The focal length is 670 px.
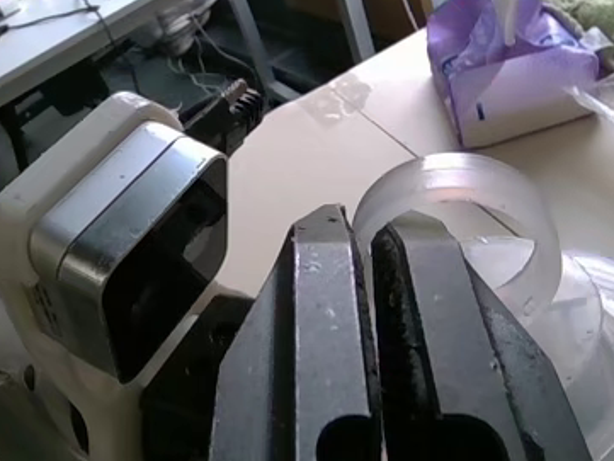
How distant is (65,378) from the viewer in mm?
153

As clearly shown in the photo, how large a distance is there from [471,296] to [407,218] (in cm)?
2.1

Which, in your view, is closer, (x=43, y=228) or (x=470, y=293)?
(x=470, y=293)

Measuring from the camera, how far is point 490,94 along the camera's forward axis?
0.439m

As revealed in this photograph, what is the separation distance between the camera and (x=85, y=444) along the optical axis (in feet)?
0.589

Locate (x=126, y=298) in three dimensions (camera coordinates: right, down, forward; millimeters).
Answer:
(-33, 12, 123)

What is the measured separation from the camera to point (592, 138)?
1.430 feet

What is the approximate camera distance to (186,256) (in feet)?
0.454

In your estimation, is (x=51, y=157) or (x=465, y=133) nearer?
(x=51, y=157)

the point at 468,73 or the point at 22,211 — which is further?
the point at 468,73

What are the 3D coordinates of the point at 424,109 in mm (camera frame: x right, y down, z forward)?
(91, -93, 524)

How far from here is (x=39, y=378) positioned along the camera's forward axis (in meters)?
0.182

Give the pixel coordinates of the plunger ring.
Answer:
(458, 204)

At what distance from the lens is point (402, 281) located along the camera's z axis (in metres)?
0.077

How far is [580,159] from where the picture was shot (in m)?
0.427

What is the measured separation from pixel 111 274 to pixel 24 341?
0.048 m

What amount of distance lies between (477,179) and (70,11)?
1298 mm

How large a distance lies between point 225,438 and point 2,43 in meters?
1.362
